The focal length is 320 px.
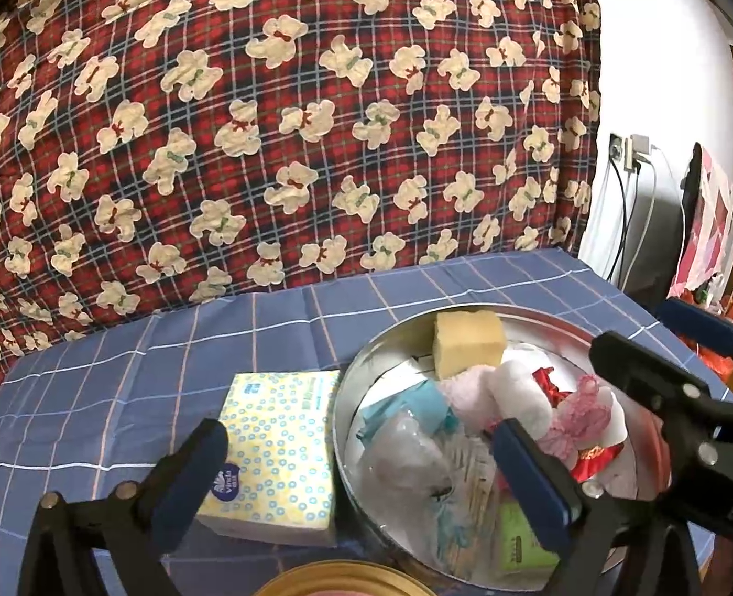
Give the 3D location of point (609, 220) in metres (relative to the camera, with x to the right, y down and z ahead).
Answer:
(0.640, -0.224, 0.653)

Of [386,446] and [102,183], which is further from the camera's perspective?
[102,183]

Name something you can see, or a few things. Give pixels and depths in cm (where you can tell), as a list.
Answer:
- yellow tissue pack (276, 444): 18.6 cm
- yellow sponge (468, 342): 27.0 cm
- rolled white towel (520, 397)
- round metal tin (541, 321): 29.7 cm

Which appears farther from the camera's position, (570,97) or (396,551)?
(570,97)

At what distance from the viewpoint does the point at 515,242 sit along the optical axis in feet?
1.940

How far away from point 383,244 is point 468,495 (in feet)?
1.355

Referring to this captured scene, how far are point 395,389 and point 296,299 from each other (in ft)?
0.750

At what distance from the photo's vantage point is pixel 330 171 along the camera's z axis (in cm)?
41.8

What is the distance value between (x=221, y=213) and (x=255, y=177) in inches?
2.56

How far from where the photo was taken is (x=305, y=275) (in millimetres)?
498

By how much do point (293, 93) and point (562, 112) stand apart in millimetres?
514

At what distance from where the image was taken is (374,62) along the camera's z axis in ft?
1.157

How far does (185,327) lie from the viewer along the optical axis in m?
0.396

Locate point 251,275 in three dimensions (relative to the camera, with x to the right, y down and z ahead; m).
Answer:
(-0.173, -0.036, 0.464)

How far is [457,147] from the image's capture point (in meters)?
0.462

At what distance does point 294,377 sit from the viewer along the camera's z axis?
0.792 ft

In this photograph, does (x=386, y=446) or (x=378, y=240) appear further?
(x=378, y=240)

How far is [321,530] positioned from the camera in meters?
0.140
